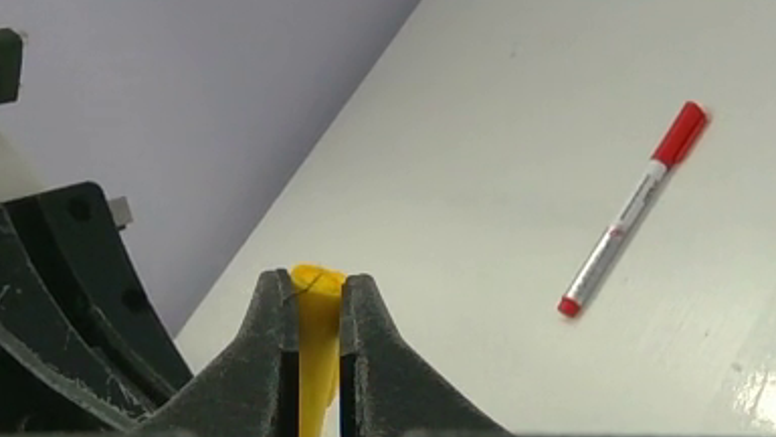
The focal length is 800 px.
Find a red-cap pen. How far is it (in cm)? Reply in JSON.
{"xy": [671, 150], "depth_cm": 43.7}
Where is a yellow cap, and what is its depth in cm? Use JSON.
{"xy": [318, 286], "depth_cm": 13.3}
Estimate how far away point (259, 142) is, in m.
0.841
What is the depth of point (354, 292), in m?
0.131
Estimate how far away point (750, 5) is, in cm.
47.7
